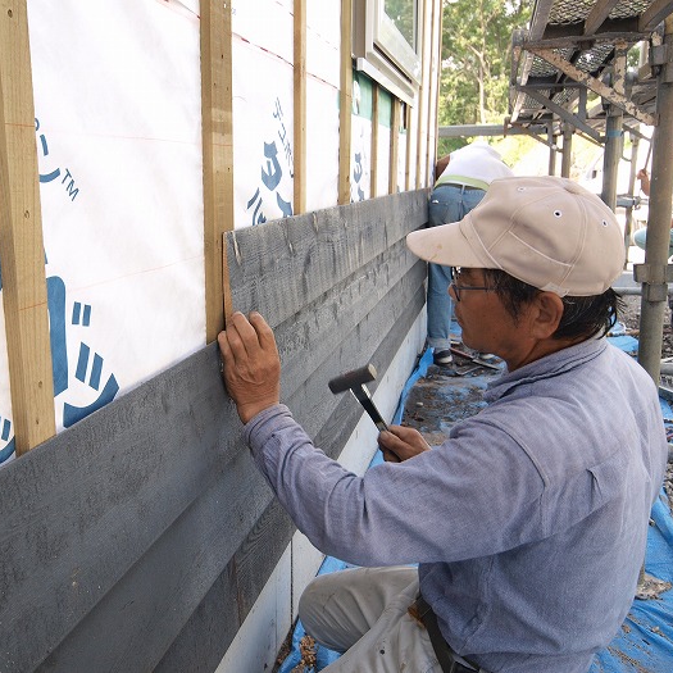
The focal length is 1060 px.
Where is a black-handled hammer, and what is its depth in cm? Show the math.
Location: (360, 391)
Endpoints: (346, 372), (386, 428)
Apparent size = √((386 − 346)² + (428 − 372)²) = 69 px
Physical size ≈ 10.4 cm
Depth = focal length × physical size / apparent size = 1060 × 10.4 / 69 = 159.8 cm
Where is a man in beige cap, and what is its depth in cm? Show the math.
Location: (495, 469)
Endpoints: (407, 669), (580, 189)
Apparent size = √((580 − 407)² + (669 − 189)²) = 510 px
Physical size ≈ 64.7 cm
Depth = focal length × physical size / apparent size = 1060 × 64.7 / 510 = 134.5 cm
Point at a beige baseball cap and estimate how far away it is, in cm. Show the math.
Location: (532, 237)
Endpoints: (412, 232), (622, 242)
Apparent size = √((622 − 412)² + (242 − 232)²) = 210 px
Physical size ≈ 26.9 cm
Depth = focal length × physical size / apparent size = 1060 × 26.9 / 210 = 135.8 cm
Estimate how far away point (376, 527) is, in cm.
128.6
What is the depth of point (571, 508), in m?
1.267
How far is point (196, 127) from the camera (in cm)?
140.9
